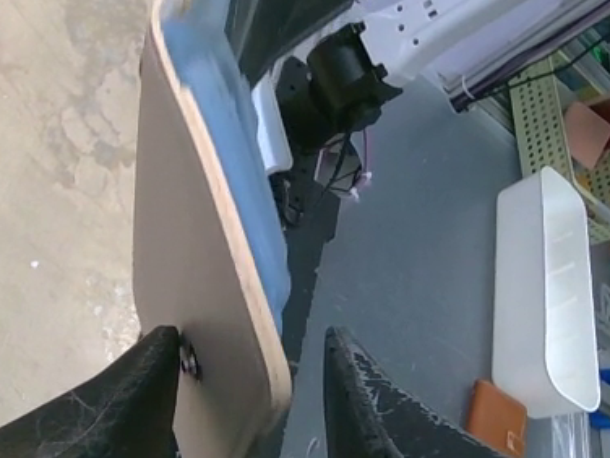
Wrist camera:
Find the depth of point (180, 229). 0.133 m
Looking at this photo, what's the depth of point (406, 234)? 0.763 m
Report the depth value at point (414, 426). 0.093 m
